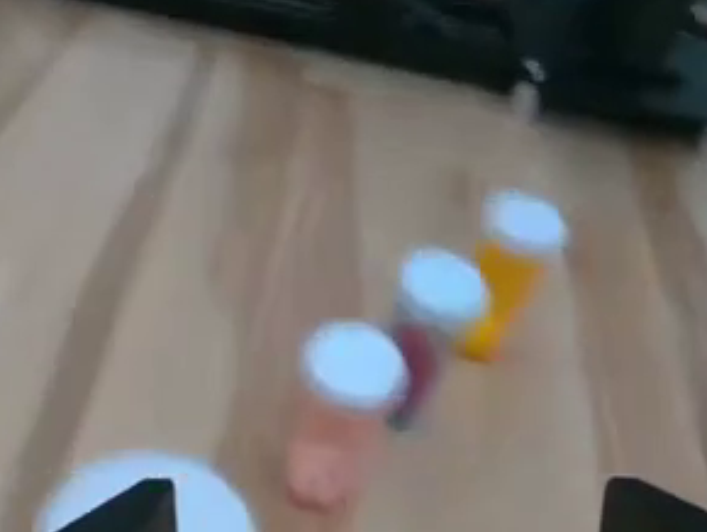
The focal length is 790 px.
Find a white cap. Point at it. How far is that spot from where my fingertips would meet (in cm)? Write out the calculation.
Where the fingertips would meet: pixel (365, 506), depth ≈ 10.9 cm
White cap: pixel (352, 362), depth ≈ 20.8 cm
Ahead = object depth - fingertip depth = 20.8 - 10.9 = 9.9 cm
Right of the fingertips ≈ 0.6 cm
Down from the fingertips ≈ -2.1 cm
Total distance = √(ahead² + right² + down²) = √(9.9² + 0.6² + (-2.1)²) = 10.1 cm
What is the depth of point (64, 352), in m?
0.272
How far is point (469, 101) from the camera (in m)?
0.426
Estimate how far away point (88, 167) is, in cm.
33.8
